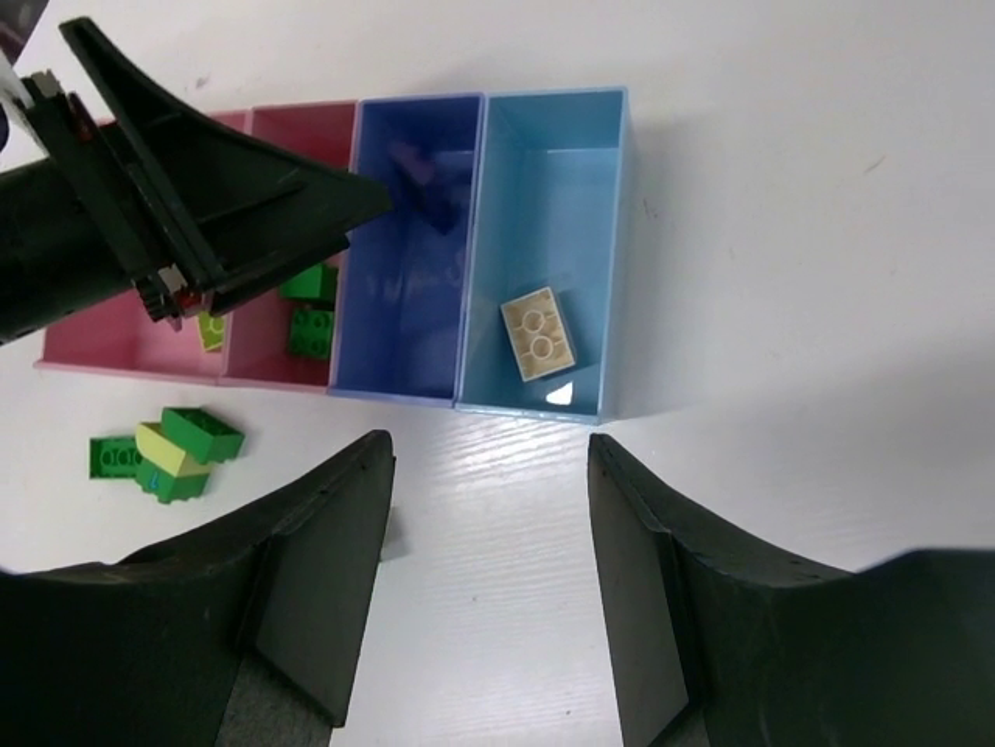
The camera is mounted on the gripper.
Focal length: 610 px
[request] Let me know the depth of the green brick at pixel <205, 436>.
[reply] 40.4 centimetres
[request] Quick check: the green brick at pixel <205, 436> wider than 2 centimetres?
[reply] yes
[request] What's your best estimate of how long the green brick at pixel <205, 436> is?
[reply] 5.5 centimetres
